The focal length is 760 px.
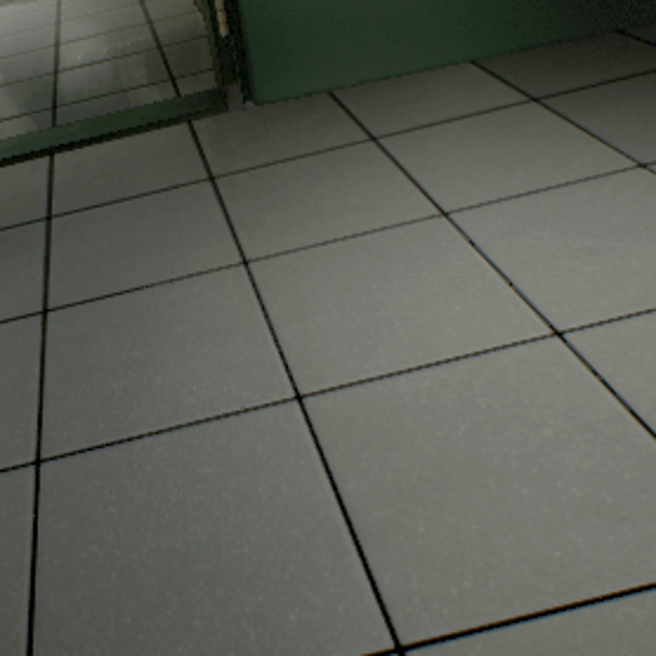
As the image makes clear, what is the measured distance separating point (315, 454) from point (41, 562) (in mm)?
485

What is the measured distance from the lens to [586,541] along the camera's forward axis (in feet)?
3.87

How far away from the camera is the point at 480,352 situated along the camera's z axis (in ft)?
4.94

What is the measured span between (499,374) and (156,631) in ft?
2.44

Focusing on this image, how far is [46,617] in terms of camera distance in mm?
1111

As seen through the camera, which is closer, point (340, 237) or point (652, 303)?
point (652, 303)

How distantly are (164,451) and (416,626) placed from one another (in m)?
0.52

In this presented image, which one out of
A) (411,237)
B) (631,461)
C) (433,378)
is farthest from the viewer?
(411,237)

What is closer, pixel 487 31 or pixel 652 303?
pixel 652 303

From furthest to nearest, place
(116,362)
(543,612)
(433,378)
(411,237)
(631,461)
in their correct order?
(411,237), (116,362), (433,378), (631,461), (543,612)

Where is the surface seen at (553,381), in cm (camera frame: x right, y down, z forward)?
(38, 8, 143)

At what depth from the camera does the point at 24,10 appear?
174 inches

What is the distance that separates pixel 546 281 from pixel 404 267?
0.29m

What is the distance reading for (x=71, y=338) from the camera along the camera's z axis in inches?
64.7

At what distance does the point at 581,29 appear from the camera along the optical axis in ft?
8.64

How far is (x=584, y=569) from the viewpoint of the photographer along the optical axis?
1.14 metres

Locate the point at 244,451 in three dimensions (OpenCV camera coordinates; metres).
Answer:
(-0.16, 0.21, 1.35)

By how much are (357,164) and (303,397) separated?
96cm

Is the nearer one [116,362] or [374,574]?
[374,574]

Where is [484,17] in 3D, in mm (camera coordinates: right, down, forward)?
(494, -1024, 2531)

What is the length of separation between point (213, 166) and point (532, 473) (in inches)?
54.8

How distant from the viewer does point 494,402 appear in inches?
55.2

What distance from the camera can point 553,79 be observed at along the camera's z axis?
8.18 ft
